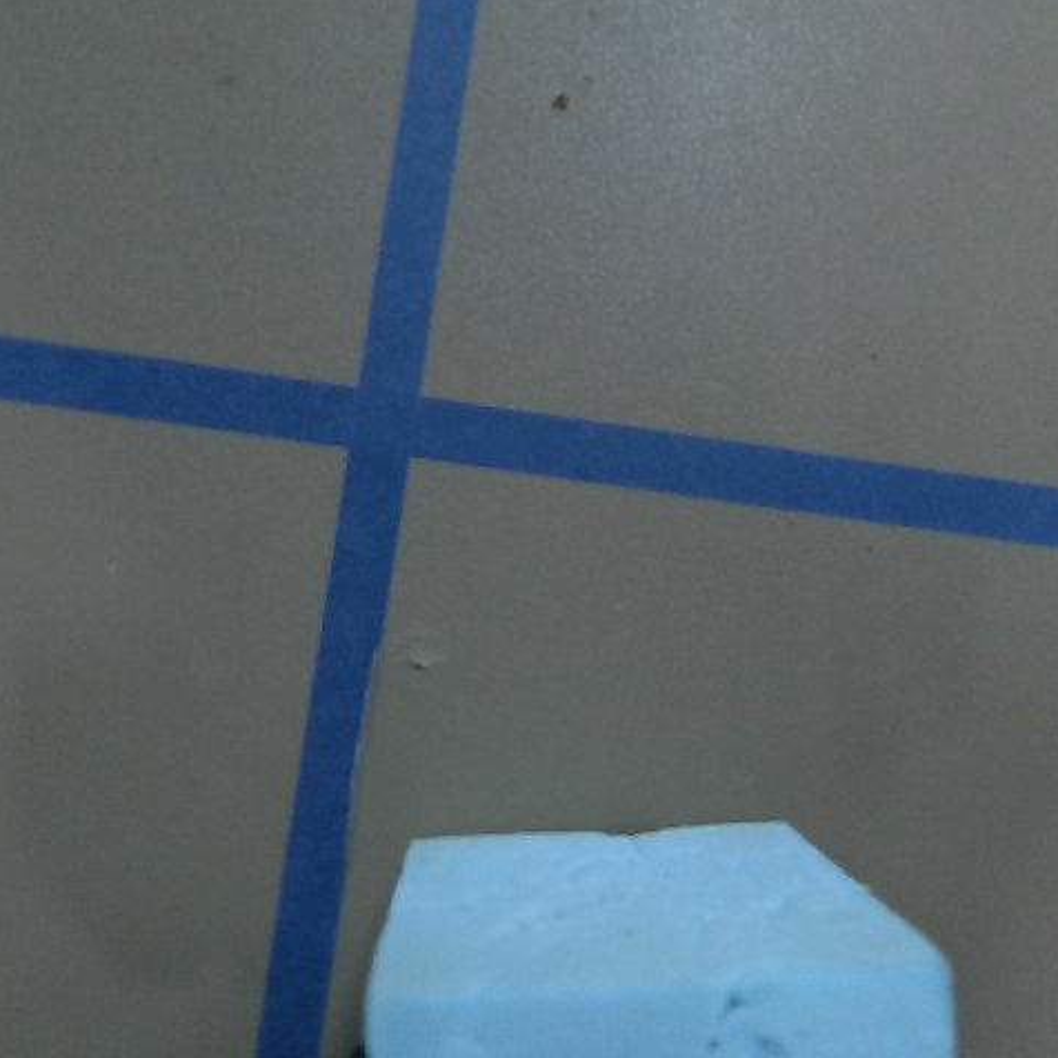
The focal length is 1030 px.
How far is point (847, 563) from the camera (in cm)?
17.0
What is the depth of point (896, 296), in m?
0.172
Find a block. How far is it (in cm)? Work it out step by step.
Position in the image: (714, 941)
Edges: (381, 940), (923, 940)
Apparent size = 923 - 381 = 542 px
Actual size ≈ 6.3 cm
Depth = focal length * actual size / apparent size = 1030 * 6.3 / 542 = 12.0 cm
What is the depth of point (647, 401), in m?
0.169
